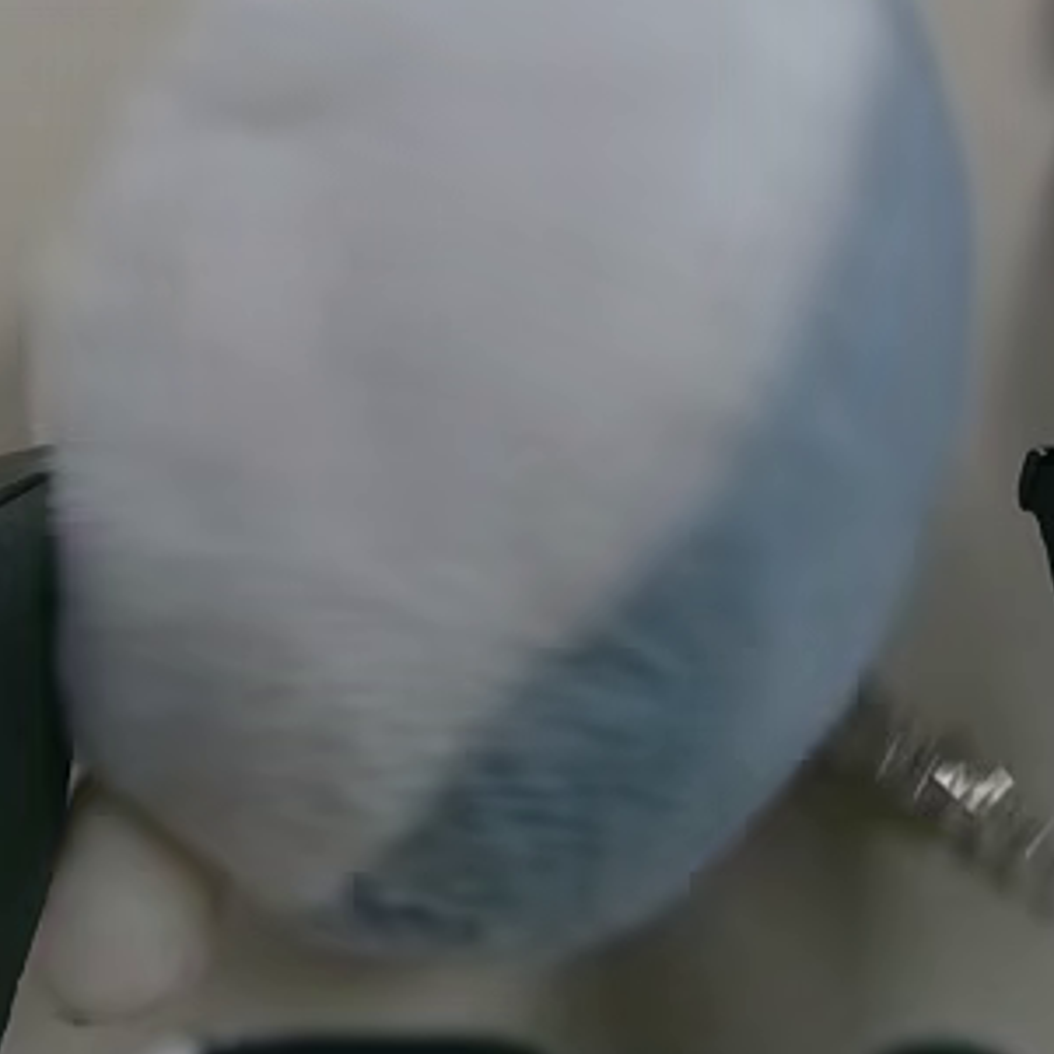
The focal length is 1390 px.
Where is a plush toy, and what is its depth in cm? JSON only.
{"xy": [509, 295], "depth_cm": 7.7}
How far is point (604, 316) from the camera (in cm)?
7.5
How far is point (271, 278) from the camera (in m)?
0.08
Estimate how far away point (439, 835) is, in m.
0.07
